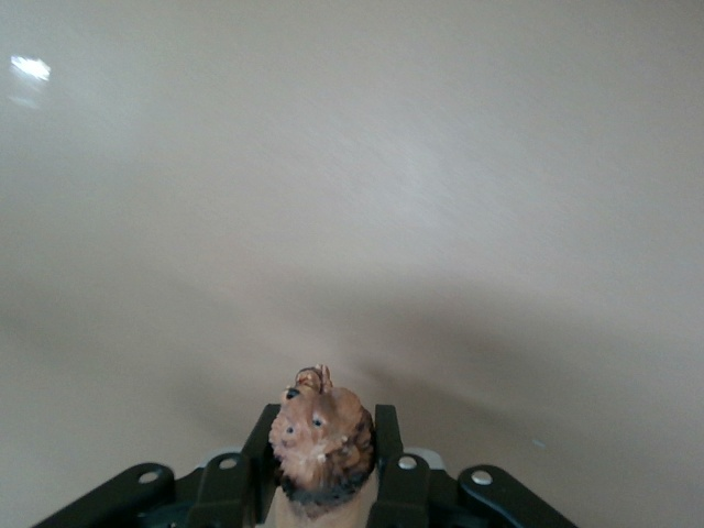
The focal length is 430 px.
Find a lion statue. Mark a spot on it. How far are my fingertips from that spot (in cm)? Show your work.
Where the fingertips would meet: at (328, 429), depth ≈ 16.4 cm
Lion statue: at (321, 435), depth ≈ 12.2 cm
Ahead = object depth - fingertip depth = 12.2 - 16.4 = -4.2 cm
Right of the fingertips ≈ 0.1 cm
Down from the fingertips ≈ -1.4 cm
Total distance = √(ahead² + right² + down²) = √((-4.2)² + 0.1² + (-1.4)²) = 4.4 cm
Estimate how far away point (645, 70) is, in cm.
21.9
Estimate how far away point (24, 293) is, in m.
0.30
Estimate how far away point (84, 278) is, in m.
0.29
